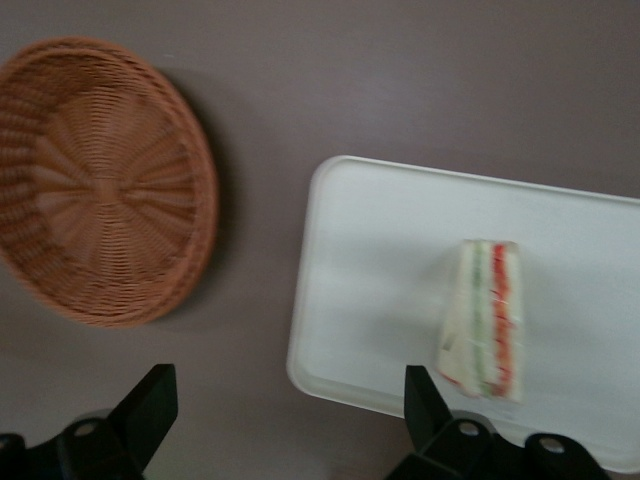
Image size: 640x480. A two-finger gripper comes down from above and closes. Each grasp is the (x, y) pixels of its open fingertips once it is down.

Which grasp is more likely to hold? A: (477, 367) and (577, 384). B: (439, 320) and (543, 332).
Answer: B

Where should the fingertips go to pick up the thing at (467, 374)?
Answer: [[436, 332], [545, 337]]

